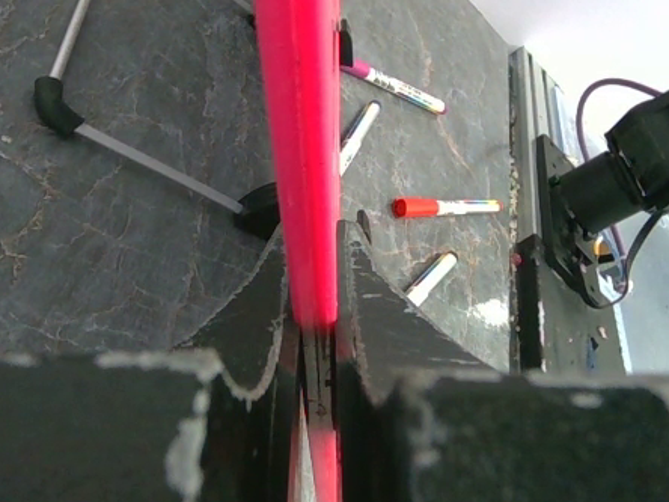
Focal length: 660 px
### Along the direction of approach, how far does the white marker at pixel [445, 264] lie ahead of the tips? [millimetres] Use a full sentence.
For the fingertips to be even with the white marker at pixel [445, 264], the arm must advance 122 millimetres.

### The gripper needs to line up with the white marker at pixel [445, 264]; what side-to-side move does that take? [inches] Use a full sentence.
Lining my fingers up with the white marker at pixel [445, 264] takes a sideways move of 2.9 inches to the right.

